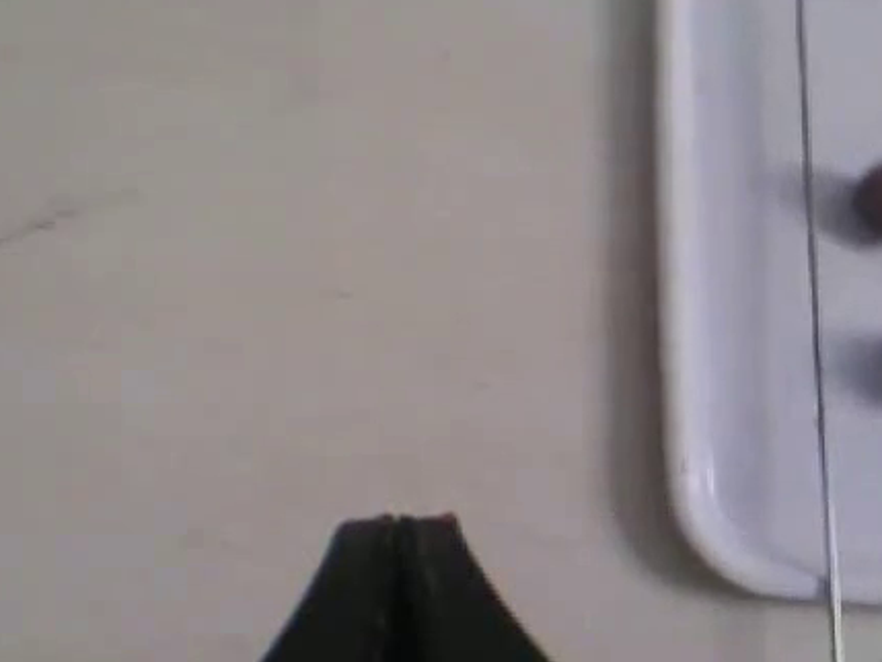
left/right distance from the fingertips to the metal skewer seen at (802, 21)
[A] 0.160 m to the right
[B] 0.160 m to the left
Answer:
A
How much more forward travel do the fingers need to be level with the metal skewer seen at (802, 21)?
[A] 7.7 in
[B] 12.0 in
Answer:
B
